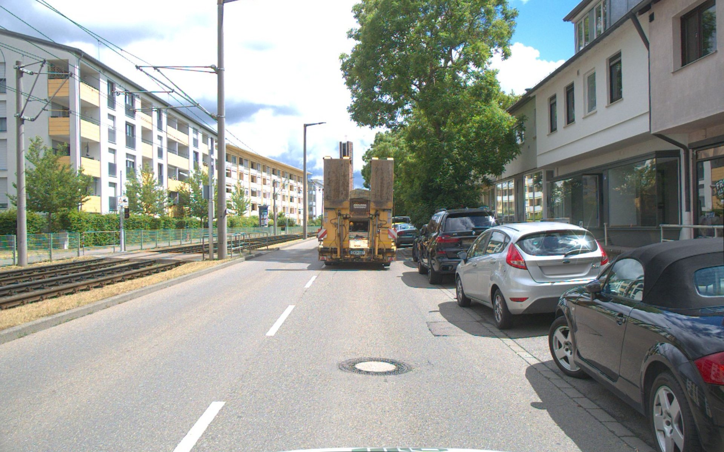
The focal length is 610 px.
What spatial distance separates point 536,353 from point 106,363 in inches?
193

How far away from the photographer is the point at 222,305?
1114 cm

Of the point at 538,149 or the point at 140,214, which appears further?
the point at 140,214

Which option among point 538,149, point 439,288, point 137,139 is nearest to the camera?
point 439,288

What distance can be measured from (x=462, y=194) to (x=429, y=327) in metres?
20.2

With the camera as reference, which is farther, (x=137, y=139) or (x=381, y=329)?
(x=137, y=139)

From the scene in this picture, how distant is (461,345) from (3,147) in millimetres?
47941

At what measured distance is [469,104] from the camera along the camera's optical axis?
3099 centimetres

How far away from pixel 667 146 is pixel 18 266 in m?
22.5

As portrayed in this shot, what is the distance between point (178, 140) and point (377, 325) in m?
64.5

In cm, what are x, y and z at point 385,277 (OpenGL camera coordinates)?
(48, -148, -1695)

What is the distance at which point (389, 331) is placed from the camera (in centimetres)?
860

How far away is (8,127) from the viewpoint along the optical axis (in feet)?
149

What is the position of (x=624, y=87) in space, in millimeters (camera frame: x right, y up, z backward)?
(7412, 3711, -17599)

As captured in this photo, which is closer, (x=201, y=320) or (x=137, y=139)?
(x=201, y=320)

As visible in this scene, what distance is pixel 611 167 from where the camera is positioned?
19.4 meters

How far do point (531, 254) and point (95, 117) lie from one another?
4849 centimetres

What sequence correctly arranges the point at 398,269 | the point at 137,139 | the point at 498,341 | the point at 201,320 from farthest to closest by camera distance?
1. the point at 137,139
2. the point at 398,269
3. the point at 201,320
4. the point at 498,341

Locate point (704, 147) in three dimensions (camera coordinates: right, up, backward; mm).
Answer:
(8056, 1699, -14585)

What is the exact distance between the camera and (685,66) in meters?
14.2

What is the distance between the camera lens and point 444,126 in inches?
1080

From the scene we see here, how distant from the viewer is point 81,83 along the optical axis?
45.8 meters

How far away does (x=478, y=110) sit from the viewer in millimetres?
29977
